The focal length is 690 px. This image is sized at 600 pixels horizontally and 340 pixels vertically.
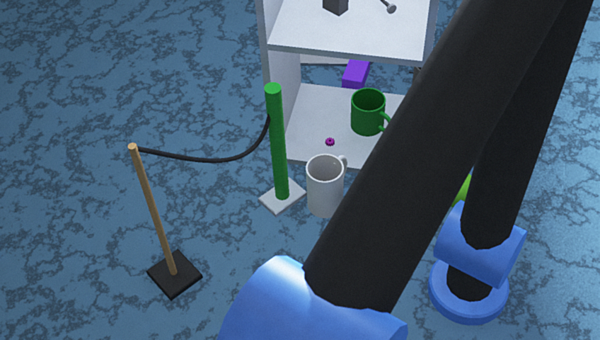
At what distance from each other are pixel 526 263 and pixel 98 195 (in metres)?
0.872

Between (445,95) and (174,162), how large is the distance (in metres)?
1.004

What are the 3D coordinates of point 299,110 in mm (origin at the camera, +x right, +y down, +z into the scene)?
(-1, -134, 1564)

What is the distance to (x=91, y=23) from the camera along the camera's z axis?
1.830 metres

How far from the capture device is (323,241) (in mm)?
561

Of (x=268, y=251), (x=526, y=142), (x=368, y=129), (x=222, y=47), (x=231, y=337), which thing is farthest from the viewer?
(x=222, y=47)

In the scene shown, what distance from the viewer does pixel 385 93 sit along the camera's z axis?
1591 mm

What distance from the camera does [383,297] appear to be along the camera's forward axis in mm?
541

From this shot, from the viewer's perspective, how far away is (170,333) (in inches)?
48.48

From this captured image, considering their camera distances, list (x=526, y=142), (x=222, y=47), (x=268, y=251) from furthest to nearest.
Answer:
(x=222, y=47)
(x=268, y=251)
(x=526, y=142)

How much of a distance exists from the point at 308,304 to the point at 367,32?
81.3 cm

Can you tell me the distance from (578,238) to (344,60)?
2.233 ft

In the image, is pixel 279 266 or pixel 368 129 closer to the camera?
pixel 279 266

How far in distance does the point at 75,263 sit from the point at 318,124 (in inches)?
23.24

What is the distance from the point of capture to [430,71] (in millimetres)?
594

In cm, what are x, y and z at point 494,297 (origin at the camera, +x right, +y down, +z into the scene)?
(34.3, 22.5, 121.4)

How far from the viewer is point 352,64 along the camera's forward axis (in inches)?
63.93

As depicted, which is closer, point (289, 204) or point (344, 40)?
point (344, 40)

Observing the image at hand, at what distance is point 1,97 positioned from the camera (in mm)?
1653

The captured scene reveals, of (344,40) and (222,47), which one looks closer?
(344,40)

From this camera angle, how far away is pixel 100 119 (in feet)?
5.222

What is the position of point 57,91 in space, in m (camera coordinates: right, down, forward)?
(-0.584, -0.188, 1.659)

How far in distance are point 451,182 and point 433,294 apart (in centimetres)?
70.2
